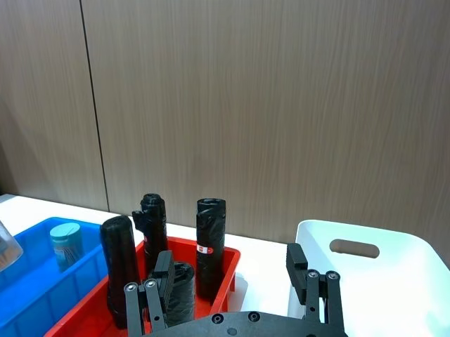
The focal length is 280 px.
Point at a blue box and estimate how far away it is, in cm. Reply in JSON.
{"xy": [38, 294], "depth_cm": 36.5}
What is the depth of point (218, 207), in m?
0.423
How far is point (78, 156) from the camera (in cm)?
71.9
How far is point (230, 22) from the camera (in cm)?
51.7
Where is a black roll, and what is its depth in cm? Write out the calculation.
Pixel: (211, 210)
Edge pixels: (197, 249), (223, 249)
Size in pixels = 223 - 197 = 26 px
True size: about 4.1 cm
Distance = focal length * true size / size in pixels = 280 * 4.1 / 26 = 44.2 cm
